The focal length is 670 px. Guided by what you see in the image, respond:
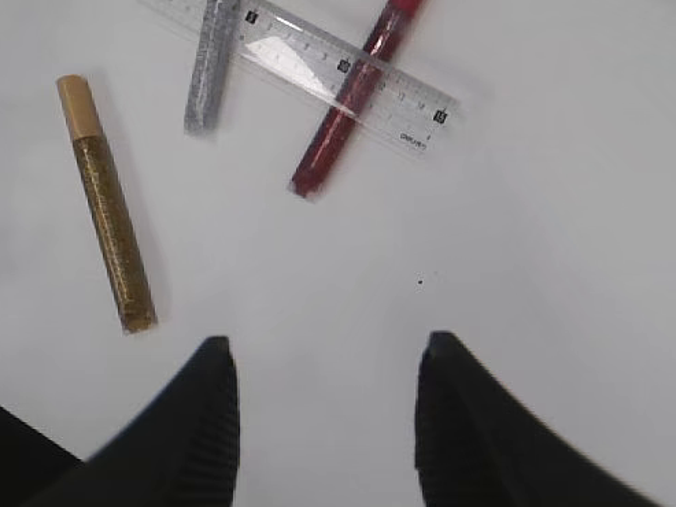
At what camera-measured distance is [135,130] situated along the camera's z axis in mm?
335

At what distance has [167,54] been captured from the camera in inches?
13.02

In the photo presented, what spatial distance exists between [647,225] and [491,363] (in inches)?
3.64

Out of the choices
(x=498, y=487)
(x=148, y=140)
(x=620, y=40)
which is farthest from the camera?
(x=148, y=140)

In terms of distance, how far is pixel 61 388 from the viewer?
13.57 inches

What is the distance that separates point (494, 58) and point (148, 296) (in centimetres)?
20.1

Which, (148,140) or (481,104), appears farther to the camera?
(148,140)

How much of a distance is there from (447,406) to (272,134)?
0.245 m

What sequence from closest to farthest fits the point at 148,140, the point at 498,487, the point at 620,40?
the point at 498,487 < the point at 620,40 < the point at 148,140

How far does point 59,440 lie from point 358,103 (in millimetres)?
225

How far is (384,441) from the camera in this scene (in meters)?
0.321

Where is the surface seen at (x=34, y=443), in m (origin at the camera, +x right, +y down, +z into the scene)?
(-0.280, 0.175, 0.634)

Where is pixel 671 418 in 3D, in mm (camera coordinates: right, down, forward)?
(145, 72, 302)

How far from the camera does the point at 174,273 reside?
13.14 inches

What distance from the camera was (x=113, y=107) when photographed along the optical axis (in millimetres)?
336

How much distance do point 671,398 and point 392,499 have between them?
0.132 metres

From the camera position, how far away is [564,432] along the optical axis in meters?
0.309

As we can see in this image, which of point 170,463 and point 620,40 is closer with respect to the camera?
point 170,463

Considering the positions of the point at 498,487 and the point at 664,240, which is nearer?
the point at 498,487

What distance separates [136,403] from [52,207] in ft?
0.354

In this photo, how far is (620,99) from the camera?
30.1cm

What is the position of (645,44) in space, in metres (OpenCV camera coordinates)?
(0.137, -0.093, 0.299)

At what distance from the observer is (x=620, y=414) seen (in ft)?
1.002
